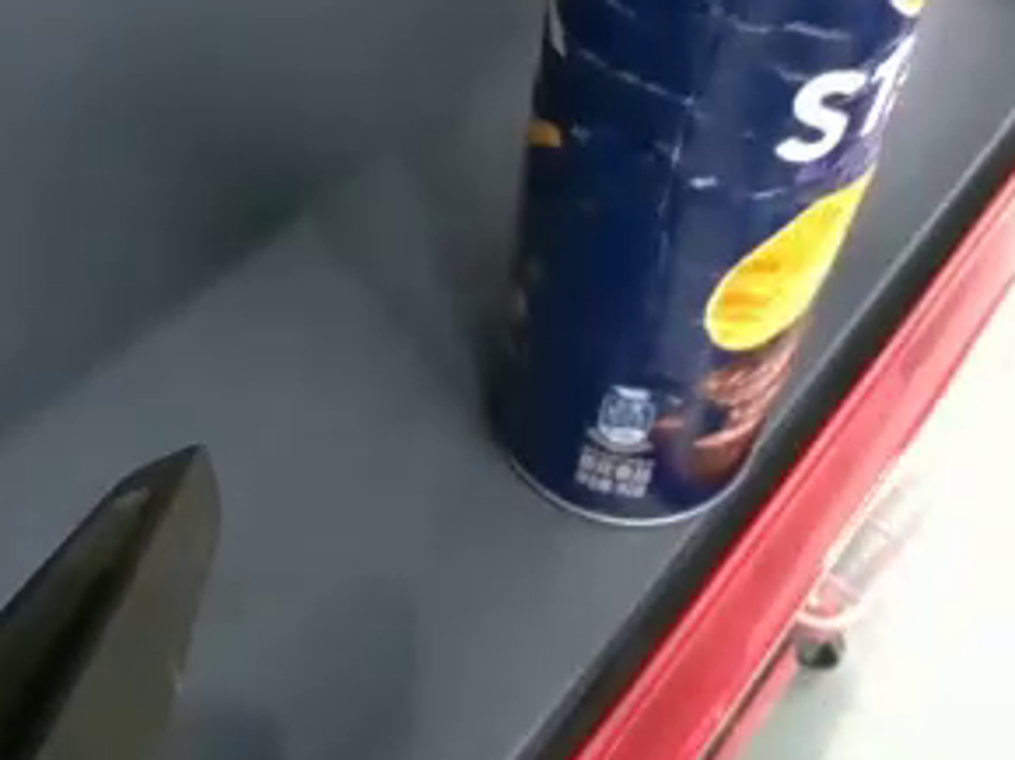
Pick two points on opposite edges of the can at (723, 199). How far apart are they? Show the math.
Real size ≈ 5.8 cm
Edges: (525, 172), (851, 217)
Size in pixels = √((851 − 525)² + (217 − 172)²) = 329 px
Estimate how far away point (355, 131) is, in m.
0.32
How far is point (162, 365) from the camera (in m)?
0.28
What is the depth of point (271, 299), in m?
0.29
